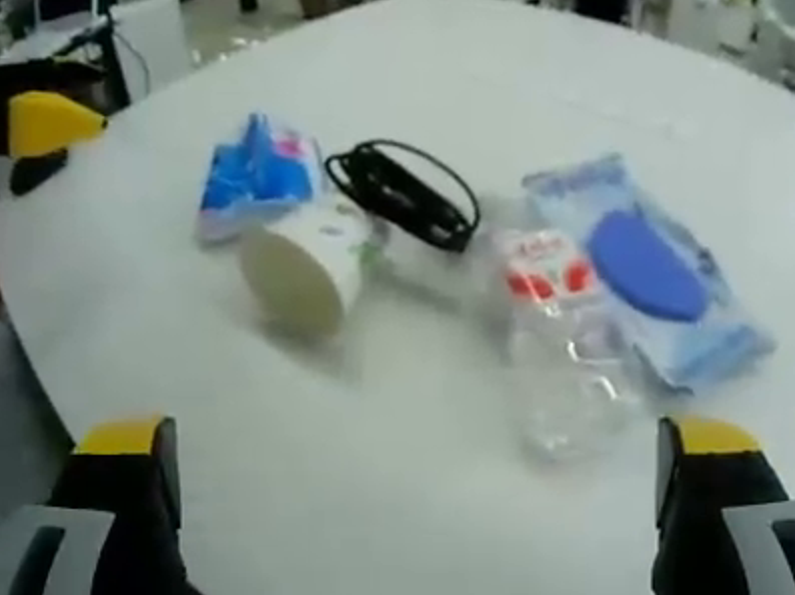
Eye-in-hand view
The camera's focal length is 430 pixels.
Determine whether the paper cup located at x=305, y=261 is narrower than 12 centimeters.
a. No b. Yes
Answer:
b
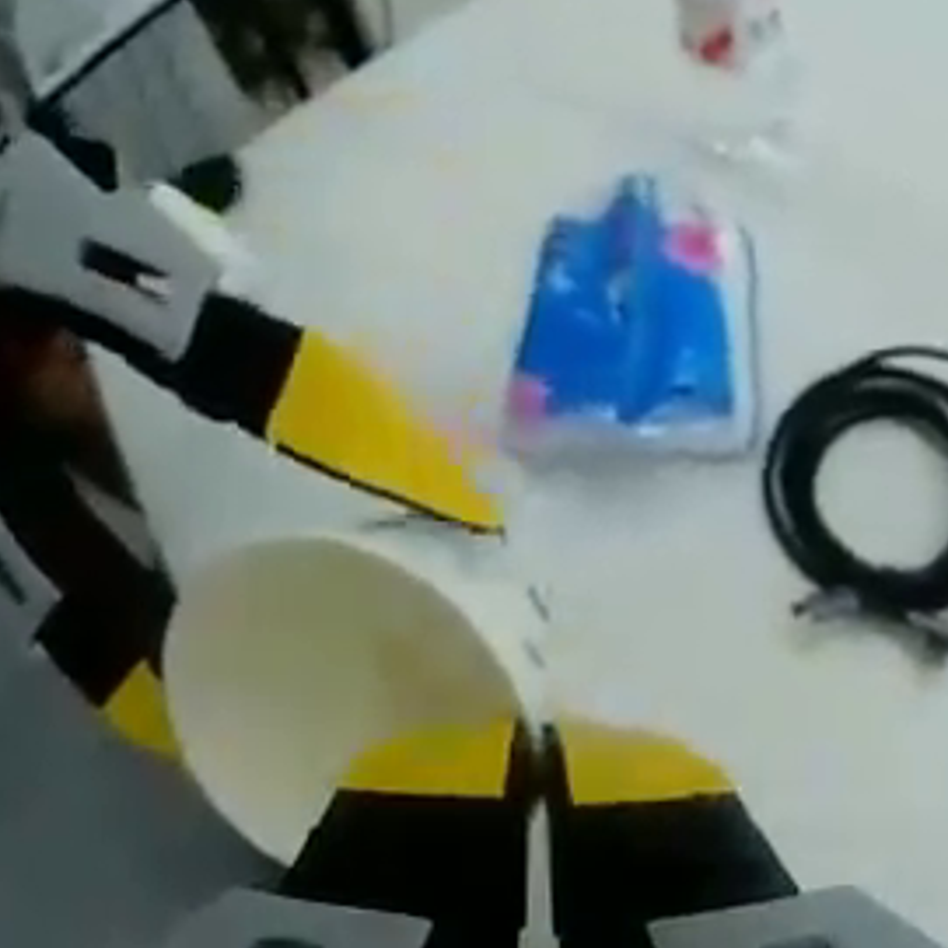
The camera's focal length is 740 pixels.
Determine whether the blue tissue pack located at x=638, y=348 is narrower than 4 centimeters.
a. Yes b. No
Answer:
b
